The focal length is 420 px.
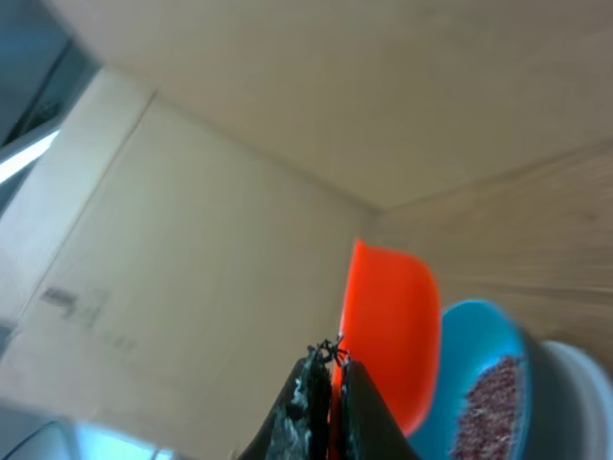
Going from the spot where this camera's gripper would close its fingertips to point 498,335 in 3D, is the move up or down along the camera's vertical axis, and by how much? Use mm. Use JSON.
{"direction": "down", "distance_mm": 55}

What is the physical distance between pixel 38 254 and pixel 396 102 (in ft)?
3.05

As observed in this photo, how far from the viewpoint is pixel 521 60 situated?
0.35 metres

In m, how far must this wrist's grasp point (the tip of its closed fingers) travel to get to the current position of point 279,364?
1.04

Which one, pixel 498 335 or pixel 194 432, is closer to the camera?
pixel 498 335

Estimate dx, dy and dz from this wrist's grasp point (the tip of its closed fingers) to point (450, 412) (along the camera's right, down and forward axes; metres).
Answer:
(0.127, 0.136, 0.283)

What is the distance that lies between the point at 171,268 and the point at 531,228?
2.771ft

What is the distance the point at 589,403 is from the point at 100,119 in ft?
3.68

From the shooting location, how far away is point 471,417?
0.36 meters

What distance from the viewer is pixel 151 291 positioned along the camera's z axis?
3.458 feet

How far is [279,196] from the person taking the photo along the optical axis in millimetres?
1082

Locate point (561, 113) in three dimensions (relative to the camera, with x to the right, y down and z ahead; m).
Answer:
(0.251, -0.115, 0.386)

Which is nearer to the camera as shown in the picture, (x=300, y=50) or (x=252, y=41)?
(x=300, y=50)

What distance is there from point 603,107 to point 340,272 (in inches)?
31.92

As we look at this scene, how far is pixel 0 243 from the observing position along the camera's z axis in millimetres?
1024

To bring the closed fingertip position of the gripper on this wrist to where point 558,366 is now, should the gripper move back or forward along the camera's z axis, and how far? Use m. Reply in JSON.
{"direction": "forward", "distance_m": 0.189}

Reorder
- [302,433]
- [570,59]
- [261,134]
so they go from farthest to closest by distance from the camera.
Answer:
[261,134] → [570,59] → [302,433]

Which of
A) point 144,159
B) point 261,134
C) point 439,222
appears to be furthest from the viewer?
point 144,159

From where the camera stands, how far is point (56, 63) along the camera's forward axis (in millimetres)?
2866

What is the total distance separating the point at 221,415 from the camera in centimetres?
106.9

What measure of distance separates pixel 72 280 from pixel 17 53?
8.507 ft

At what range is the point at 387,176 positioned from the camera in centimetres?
79.6

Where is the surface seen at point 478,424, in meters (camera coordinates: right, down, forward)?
(0.149, 0.169, 0.346)

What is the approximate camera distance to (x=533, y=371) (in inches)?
9.77

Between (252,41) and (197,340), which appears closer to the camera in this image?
(252,41)

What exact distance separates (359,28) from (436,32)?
0.09 meters

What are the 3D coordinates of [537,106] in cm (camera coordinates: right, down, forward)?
(23.0, -12.3, 39.3)
